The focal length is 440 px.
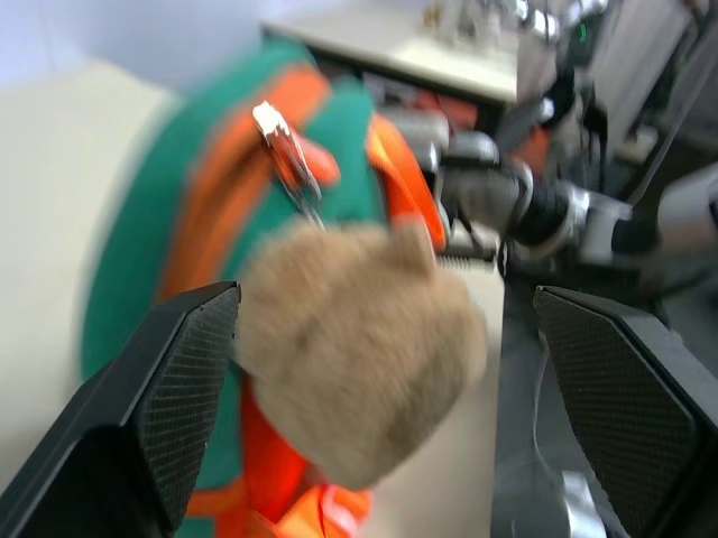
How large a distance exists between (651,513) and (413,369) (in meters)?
0.063

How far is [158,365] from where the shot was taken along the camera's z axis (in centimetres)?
6.4

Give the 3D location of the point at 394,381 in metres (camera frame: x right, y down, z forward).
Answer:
(0.009, 0.030, 0.119)

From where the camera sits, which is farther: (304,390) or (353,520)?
(353,520)

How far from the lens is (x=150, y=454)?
6.1 centimetres

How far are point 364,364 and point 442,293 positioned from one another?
31mm

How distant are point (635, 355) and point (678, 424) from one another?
0.038 feet

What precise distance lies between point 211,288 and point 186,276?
5.4cm

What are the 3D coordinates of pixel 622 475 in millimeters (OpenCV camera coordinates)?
(43, 34, 72)

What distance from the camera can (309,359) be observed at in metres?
0.123

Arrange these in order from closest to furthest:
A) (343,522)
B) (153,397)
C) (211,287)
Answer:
(153,397)
(211,287)
(343,522)

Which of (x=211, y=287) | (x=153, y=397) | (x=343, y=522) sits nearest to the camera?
(x=153, y=397)

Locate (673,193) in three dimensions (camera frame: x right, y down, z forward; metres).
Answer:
(0.247, -0.061, 0.343)

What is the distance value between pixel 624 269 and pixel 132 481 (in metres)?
0.393

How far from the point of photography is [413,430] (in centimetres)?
12.1

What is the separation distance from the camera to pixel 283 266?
0.420ft

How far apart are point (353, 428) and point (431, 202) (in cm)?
13.7

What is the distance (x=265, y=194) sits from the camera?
5.92 inches

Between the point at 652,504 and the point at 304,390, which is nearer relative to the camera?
the point at 652,504

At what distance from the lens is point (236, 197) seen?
0.478 ft

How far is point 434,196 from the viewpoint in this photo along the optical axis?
0.276 meters

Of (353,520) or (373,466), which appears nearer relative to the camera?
(373,466)

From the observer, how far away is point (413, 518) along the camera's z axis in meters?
0.294
